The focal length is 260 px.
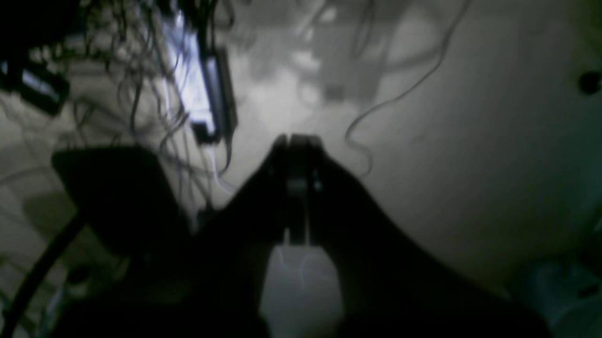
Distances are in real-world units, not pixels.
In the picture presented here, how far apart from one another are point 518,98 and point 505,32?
0.168 ft

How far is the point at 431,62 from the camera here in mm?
174

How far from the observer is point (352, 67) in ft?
0.567

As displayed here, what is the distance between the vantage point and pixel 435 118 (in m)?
0.193

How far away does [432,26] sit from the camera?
0.163m

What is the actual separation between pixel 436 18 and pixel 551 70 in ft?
0.321

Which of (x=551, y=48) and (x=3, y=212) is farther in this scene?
(x=3, y=212)

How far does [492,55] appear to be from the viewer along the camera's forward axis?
0.569 feet

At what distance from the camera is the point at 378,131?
196 mm

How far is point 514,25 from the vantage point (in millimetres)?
165

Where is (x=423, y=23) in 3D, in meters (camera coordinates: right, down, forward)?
(0.077, -0.092, 0.163)

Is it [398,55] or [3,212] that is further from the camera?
[3,212]

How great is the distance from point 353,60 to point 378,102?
3.5 centimetres

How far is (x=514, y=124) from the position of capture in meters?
0.200

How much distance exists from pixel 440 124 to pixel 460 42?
5.6 cm

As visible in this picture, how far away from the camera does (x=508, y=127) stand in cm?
20.1

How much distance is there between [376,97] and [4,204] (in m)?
0.311

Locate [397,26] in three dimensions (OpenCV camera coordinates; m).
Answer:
(0.061, -0.090, 0.163)

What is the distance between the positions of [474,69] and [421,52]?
41mm

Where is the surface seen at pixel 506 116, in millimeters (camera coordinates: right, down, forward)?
(157, -40, 196)

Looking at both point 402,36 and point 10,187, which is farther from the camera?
point 10,187
